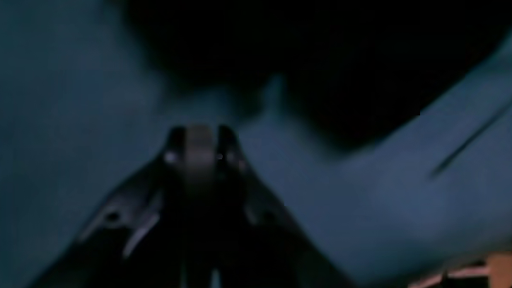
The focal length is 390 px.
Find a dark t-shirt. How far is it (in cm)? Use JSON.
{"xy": [342, 26], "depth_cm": 27.9}
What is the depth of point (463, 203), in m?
0.255
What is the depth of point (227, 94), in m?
0.259
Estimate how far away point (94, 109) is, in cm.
24.9
